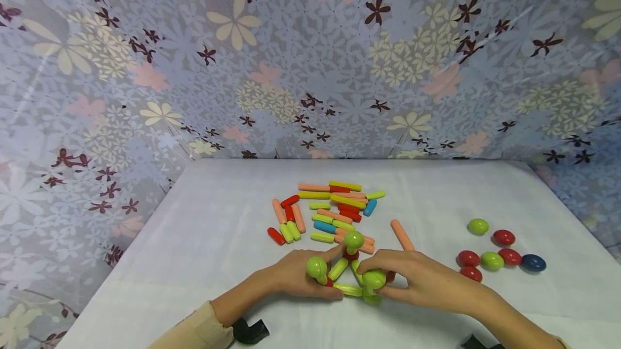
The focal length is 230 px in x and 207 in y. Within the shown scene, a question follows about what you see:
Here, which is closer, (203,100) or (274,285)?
(274,285)

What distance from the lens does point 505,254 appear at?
0.441 m

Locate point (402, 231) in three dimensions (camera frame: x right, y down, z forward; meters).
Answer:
(0.214, 0.140, 0.510)

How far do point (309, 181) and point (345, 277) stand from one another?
0.294 metres

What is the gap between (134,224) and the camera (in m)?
0.590

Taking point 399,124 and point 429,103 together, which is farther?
point 399,124

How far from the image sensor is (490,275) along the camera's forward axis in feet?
1.421

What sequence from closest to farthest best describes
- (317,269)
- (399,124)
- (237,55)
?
(317,269) < (237,55) < (399,124)

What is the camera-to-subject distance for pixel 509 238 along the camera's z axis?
1.532ft

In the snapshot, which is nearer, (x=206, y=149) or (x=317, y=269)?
(x=317, y=269)

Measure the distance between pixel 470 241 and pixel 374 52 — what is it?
0.459m

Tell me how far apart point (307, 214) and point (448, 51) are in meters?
0.455

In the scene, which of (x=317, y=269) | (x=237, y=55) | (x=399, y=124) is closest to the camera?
(x=317, y=269)

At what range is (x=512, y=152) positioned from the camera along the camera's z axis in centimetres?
63.1

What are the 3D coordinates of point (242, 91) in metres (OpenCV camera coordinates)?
(-0.139, -0.206, 0.531)

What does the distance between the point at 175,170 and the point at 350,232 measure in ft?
1.958

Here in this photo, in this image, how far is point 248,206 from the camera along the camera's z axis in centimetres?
60.7

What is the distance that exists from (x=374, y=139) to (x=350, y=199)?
0.199 metres

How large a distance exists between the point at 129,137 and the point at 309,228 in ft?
1.544

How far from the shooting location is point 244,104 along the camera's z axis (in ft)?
1.846

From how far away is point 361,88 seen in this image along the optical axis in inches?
18.31

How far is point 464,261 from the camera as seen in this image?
445mm

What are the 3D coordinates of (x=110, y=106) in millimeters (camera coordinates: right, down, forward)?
(-397, -155, 483)
